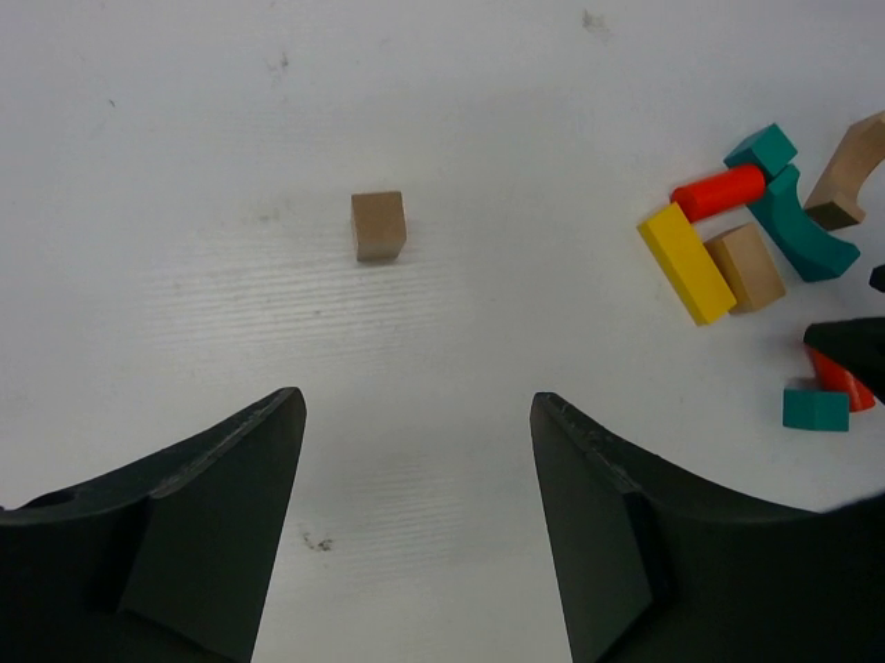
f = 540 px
**With x increasing rightward in the image, would sorting the list [the yellow bar, the teal cube seen at 809,410] by descending x leave it unchanged?**
no

**Suppose the gripper picks items starting from the bottom of the frame and working up. Which of the yellow bar or the teal cube seen at 809,410 does it pick first?**
the teal cube

**When swapping the teal cube seen at 809,410 and the yellow bar, which object travels toward the right of the frame: the yellow bar or the teal cube seen at 809,410?**
the yellow bar

